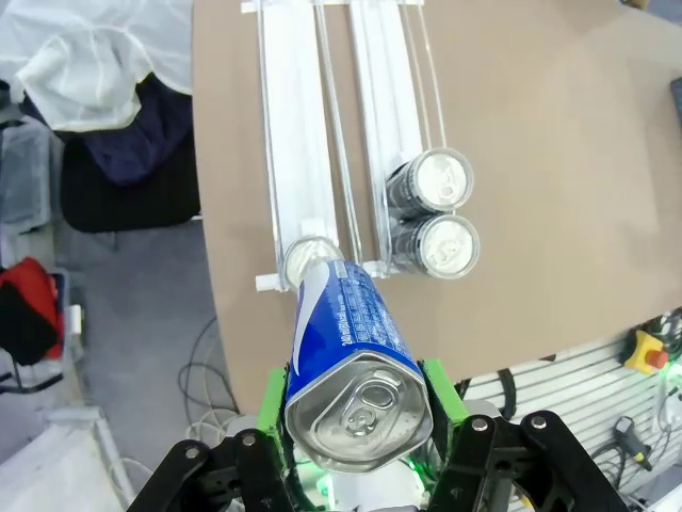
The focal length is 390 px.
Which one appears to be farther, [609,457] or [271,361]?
[609,457]

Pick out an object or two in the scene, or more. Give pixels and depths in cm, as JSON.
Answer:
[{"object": "blue can", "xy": [343, 321], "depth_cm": 14.1}, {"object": "dispenser", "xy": [293, 138], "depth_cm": 43.9}]

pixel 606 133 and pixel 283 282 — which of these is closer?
pixel 283 282

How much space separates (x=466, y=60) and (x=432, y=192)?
0.28 meters

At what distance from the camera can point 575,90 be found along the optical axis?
476mm

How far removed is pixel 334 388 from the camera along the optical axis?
114 millimetres

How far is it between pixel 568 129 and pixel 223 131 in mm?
480

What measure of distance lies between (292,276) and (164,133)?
0.68 metres

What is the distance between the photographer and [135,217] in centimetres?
91.0

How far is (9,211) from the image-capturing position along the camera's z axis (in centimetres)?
109.3

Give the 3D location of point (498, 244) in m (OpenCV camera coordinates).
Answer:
(0.204, -0.023, 0.477)

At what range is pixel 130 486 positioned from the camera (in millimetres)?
1309

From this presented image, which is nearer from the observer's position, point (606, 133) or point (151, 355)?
point (606, 133)

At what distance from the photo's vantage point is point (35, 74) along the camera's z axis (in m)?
0.61

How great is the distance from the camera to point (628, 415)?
665 millimetres

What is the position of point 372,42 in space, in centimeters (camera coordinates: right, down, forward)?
(4.0, -27.9, 43.6)

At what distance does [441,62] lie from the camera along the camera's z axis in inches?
18.01

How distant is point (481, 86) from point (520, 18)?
15.7 centimetres
